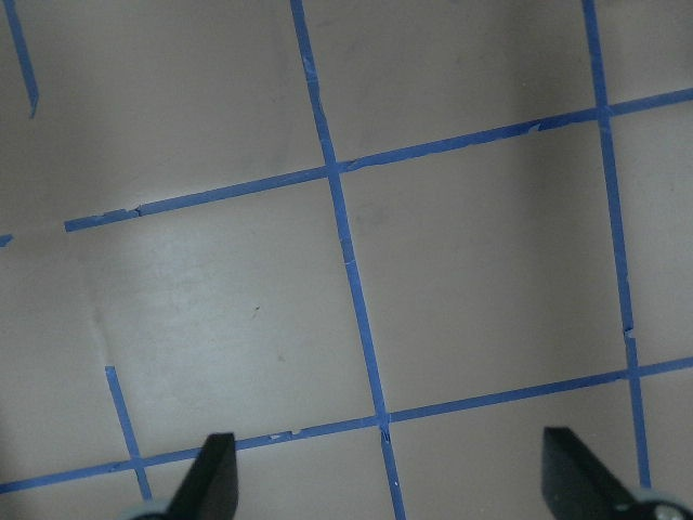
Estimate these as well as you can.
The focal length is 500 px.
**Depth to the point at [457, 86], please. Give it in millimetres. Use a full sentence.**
The camera sees the point at [457, 86] at a depth of 429 mm.

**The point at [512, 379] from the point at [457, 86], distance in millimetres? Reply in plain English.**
Straight-line distance, the point at [512, 379] to the point at [457, 86]: 271 mm.

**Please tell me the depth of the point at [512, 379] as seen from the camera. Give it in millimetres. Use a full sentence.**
Seen from the camera, the point at [512, 379] lies at a depth of 471 mm.

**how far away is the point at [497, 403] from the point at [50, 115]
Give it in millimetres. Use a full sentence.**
The distance separating the point at [50, 115] and the point at [497, 403] is roughly 483 mm.

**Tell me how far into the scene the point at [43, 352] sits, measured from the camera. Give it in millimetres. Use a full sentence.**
The point at [43, 352] lies at roughly 479 mm from the camera.

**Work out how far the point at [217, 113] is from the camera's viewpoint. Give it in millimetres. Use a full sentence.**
Judging by eye, the point at [217, 113] is 438 mm from the camera.

